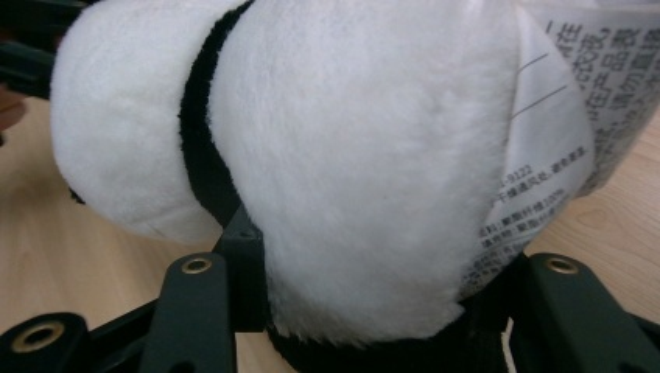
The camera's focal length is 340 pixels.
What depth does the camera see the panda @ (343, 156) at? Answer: The depth of the panda @ (343, 156) is 5.8 centimetres.
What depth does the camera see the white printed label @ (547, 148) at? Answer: The depth of the white printed label @ (547, 148) is 5.1 centimetres.
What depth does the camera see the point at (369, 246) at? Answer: The depth of the point at (369, 246) is 7.3 centimetres.
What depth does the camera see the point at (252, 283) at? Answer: The depth of the point at (252, 283) is 7.6 centimetres.
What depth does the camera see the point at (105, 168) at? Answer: The depth of the point at (105, 168) is 11.9 centimetres.
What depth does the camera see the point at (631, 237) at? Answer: The depth of the point at (631, 237) is 16.9 centimetres.
